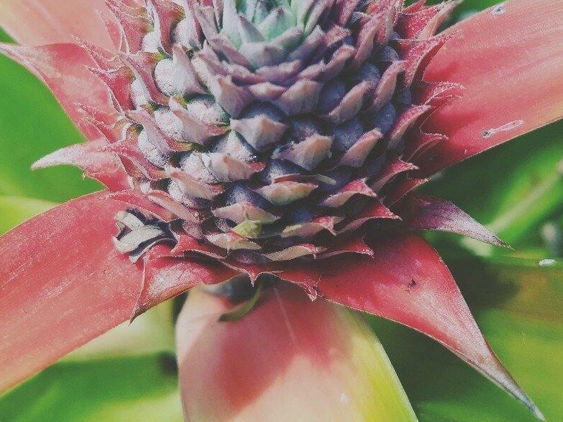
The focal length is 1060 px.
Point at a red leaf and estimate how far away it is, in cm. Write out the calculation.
Location: (415, 299)
Endpoints: (337, 257), (539, 414)
Span in the image = sqrt((539 - 337)^2 + (414 - 257)^2) = 256 px
Actual span ≈ 5.5 cm
Distance from the camera = focal length * actual span / span in the image = 1060 * 5.5 / 256 = 22.8 cm
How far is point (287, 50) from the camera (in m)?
0.222
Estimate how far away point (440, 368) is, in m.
0.269
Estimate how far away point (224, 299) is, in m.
0.282
